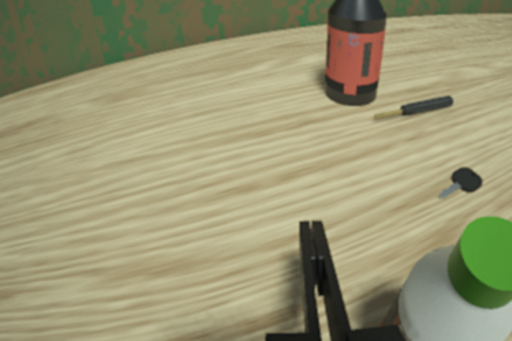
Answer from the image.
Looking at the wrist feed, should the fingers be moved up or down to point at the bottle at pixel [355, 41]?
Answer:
Up
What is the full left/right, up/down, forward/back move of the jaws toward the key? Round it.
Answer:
Right 14 centimetres; up 0 centimetres; forward 9 centimetres
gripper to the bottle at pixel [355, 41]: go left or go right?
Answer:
Right
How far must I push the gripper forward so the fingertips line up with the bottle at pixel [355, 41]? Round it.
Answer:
16 centimetres
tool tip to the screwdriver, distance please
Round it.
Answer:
23 centimetres
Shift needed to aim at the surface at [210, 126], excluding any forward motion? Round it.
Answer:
Left 9 centimetres; up 4 centimetres
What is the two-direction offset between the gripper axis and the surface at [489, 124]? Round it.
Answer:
Right 21 centimetres; up 4 centimetres
